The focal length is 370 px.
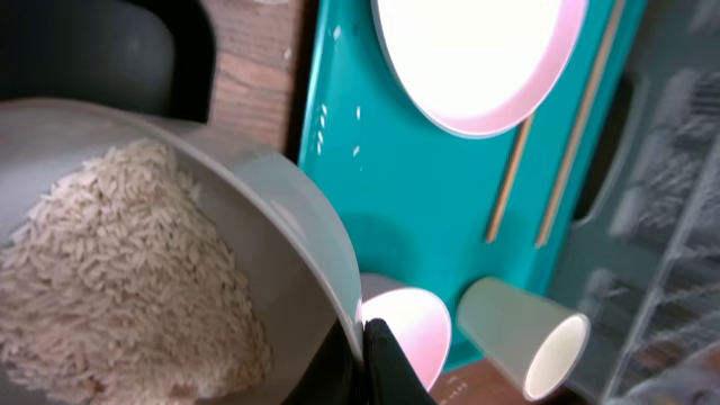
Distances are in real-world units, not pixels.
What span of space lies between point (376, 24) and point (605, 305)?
1.120ft

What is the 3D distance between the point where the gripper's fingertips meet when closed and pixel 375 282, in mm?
153

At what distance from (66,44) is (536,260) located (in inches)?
16.10

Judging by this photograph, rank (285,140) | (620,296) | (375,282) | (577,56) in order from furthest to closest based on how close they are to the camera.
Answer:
1. (620,296)
2. (577,56)
3. (375,282)
4. (285,140)

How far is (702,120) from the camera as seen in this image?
30.5 centimetres

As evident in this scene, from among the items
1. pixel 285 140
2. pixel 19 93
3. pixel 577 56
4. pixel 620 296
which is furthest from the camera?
pixel 620 296

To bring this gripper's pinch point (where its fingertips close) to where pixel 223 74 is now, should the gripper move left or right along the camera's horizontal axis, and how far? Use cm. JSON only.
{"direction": "left", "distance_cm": 6.7}

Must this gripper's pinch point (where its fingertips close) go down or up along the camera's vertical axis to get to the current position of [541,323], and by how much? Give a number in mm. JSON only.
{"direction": "down", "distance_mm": 58}

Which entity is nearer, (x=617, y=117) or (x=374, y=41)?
(x=374, y=41)

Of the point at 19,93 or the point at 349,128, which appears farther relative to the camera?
the point at 349,128

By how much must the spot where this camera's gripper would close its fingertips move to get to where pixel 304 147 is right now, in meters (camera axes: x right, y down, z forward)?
(-0.031, -0.065, 0.109)

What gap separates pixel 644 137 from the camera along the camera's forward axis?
334 mm

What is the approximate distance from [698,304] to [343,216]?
0.33 meters

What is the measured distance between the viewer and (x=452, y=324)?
0.34 m

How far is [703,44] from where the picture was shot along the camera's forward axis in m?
0.30

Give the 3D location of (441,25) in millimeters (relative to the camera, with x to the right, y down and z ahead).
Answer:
(51, -113, 230)

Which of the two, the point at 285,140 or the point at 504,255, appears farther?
the point at 504,255

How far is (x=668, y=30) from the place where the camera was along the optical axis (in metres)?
0.32

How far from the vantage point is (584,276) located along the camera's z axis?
1.208ft

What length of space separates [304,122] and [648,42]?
34.1 cm

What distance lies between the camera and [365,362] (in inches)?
2.85

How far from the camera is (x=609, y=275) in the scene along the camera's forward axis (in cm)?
35.2

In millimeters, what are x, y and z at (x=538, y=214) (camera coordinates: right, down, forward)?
(178, 11, 365)

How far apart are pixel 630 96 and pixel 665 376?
27.1cm

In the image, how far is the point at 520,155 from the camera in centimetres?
31.4

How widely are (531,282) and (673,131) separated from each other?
0.627ft

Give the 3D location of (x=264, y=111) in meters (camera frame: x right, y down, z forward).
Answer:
(-0.051, -0.049, 0.195)
